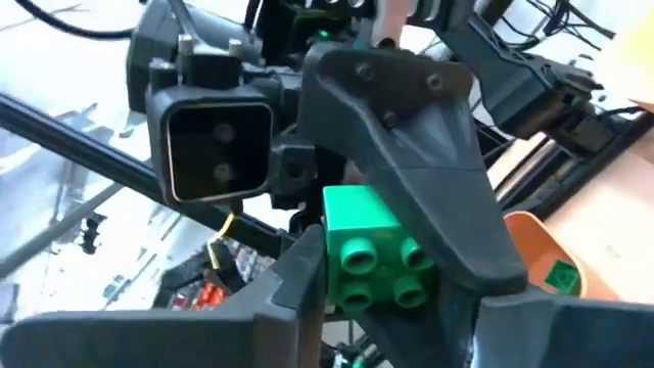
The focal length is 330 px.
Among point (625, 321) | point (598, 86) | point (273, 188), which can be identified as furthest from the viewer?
point (598, 86)

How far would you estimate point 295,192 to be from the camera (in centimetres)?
14.3

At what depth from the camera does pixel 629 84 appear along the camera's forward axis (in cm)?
30.1

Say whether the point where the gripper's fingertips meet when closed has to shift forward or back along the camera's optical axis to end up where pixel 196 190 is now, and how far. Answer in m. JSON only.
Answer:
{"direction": "forward", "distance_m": 0.026}

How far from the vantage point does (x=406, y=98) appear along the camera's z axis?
0.106 metres

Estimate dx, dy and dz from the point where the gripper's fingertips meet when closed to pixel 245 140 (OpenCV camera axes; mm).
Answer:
(-46, -38, 28)

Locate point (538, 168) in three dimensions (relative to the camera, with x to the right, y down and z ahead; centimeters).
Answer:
(30.1, -2.7, 47.5)

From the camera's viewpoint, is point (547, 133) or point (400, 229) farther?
point (547, 133)

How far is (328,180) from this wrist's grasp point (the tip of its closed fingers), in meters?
0.041

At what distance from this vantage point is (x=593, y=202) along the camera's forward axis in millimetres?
388

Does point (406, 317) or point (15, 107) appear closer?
point (406, 317)

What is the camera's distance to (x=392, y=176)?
85 millimetres

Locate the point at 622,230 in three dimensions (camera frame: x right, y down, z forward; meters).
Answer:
(0.308, 0.046, 0.344)

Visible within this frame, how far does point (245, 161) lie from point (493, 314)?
11.1 centimetres

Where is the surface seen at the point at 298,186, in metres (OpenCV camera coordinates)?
(-0.013, 0.000, 0.140)

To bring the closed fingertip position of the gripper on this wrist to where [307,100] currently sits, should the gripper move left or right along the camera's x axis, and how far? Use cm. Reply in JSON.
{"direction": "left", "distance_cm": 1.8}

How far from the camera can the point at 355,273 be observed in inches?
3.42

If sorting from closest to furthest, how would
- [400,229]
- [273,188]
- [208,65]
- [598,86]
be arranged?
1. [400,229]
2. [208,65]
3. [273,188]
4. [598,86]

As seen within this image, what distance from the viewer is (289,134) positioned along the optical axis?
14.2 centimetres

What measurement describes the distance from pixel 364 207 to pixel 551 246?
1.273 ft

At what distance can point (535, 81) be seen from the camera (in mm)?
352

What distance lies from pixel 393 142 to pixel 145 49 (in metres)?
0.143

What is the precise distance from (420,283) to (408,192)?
1.01 inches

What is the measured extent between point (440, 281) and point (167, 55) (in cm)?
16.7

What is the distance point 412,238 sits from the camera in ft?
0.277

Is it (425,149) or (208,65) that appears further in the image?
(208,65)

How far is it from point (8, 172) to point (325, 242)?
3.828 m
